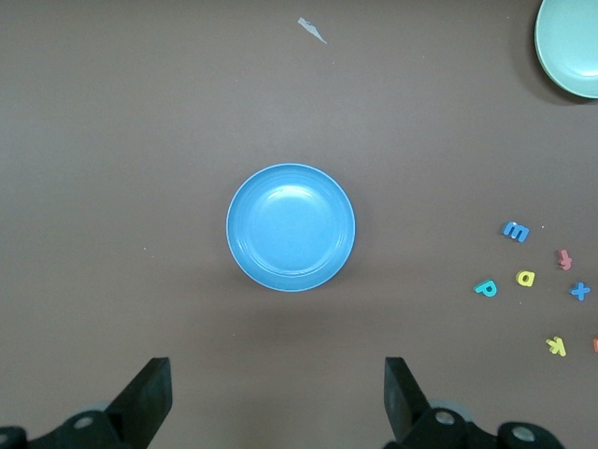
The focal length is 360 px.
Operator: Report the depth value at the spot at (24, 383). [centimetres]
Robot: It's roughly 61.6 cm from the lens.
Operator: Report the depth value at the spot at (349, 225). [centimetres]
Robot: It's roughly 55.8 cm from the lens.
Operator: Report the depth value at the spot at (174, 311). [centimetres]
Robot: It's roughly 59.8 cm from the lens.
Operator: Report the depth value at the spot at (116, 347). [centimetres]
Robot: It's roughly 60.7 cm from the lens.
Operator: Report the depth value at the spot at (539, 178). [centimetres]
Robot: It's roughly 56.8 cm from the lens.
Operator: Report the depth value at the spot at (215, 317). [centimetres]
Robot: It's roughly 59.9 cm from the lens.
